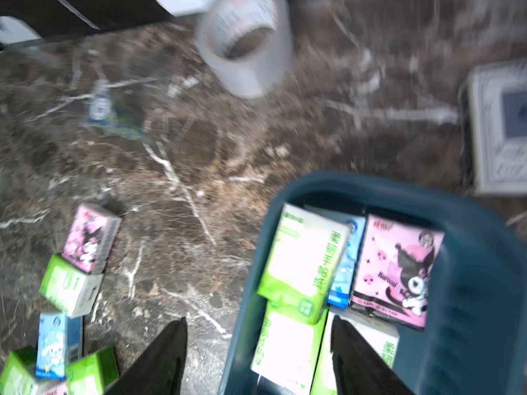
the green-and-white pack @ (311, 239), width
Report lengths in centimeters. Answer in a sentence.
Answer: In reality, the green-and-white pack @ (311, 239) is 5.0 cm wide.
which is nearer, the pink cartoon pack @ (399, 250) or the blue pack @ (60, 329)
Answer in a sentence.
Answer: Checking the pink cartoon pack @ (399, 250) against the blue pack @ (60, 329), the one with less depth is the pink cartoon pack.
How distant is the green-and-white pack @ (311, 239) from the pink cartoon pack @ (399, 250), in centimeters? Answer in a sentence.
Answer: distance from the pink cartoon pack @ (399, 250) to the green-and-white pack @ (311, 239) is roughly 7.2 cm
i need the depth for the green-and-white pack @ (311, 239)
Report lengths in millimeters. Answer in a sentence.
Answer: Seen from the camera, the green-and-white pack @ (311, 239) lies at a depth of 170 mm.
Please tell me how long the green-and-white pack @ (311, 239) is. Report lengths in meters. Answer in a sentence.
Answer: The object referred to as the green-and-white pack @ (311, 239) is roughly 0.075 m long.
